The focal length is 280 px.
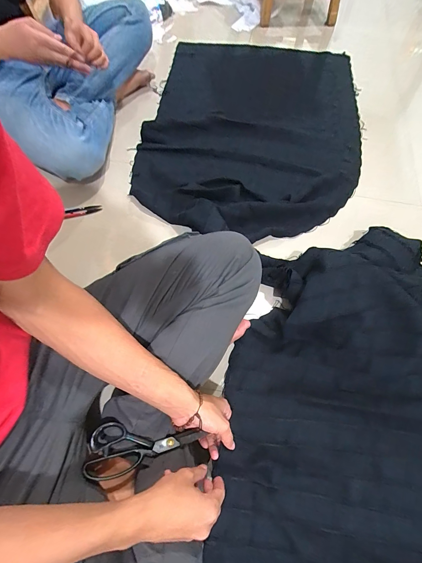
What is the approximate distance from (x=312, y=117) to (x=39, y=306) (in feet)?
3.302

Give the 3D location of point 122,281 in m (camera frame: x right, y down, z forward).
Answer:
(-0.142, 0.005, 0.476)

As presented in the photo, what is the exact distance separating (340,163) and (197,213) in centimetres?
46.4

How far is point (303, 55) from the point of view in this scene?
119.8cm

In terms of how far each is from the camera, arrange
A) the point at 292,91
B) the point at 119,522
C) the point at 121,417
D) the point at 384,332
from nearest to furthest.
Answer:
the point at 119,522
the point at 121,417
the point at 384,332
the point at 292,91

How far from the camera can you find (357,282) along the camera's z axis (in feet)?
1.734

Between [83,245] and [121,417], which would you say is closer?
[121,417]

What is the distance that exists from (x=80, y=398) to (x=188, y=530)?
0.756ft

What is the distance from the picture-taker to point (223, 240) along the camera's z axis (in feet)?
1.510

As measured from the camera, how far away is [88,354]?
375 millimetres

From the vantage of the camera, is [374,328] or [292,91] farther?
[292,91]

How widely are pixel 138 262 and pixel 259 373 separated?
1.045 ft

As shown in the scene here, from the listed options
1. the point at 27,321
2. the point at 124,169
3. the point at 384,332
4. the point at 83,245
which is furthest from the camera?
the point at 124,169

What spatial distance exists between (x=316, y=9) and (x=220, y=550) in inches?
74.82

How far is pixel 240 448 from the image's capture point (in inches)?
18.72

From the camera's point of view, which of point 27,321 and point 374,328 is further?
point 374,328

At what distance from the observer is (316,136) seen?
0.926 meters

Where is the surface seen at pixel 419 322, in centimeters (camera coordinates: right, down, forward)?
(40.2, 8.1, 50.7)

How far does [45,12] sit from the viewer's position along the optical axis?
1215 mm

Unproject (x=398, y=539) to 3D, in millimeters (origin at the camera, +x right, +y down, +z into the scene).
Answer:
(318, 439, 412)

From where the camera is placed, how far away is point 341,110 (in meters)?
0.956

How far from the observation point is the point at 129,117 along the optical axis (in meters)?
1.029

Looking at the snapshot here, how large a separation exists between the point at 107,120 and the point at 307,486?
3.519ft
